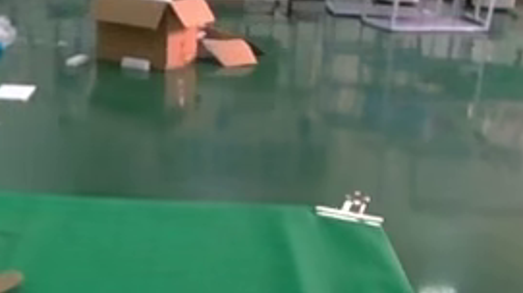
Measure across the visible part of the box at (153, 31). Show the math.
Real size ≈ 60.6 cm
Opposite edges: (97, 28), (197, 34)
Size in pixels = sqrt((197 - 97)^2 + (34 - 28)^2) = 100 px
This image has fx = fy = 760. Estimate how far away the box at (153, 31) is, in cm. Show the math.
Distance = focal length * real size / size in pixels = 760 * 60.6 / 100 = 460.6 cm
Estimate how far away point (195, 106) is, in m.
3.93
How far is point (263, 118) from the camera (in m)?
3.77
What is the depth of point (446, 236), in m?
2.65
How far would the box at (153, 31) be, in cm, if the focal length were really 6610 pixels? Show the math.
Distance = focal length * real size / size in pixels = 6610 * 60.6 / 100 = 4005.7 cm
